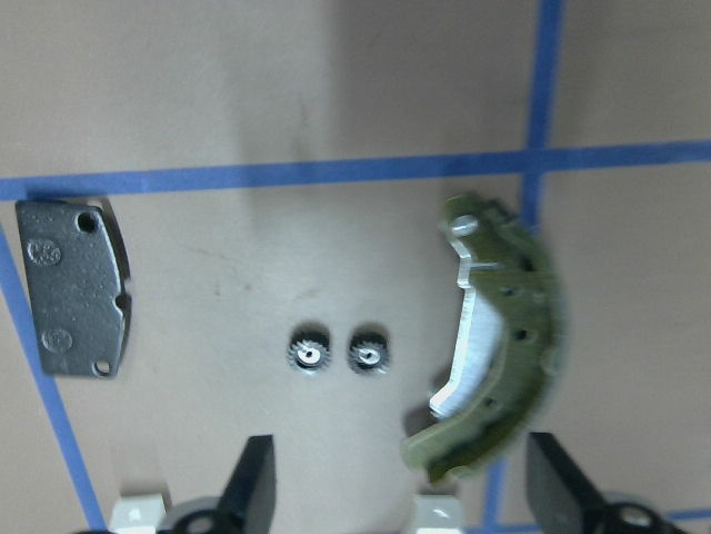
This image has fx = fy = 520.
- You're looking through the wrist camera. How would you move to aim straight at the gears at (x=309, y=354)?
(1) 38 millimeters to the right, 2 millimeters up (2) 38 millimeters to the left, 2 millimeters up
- (2)
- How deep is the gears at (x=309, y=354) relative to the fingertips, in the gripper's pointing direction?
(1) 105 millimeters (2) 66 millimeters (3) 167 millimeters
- (1)
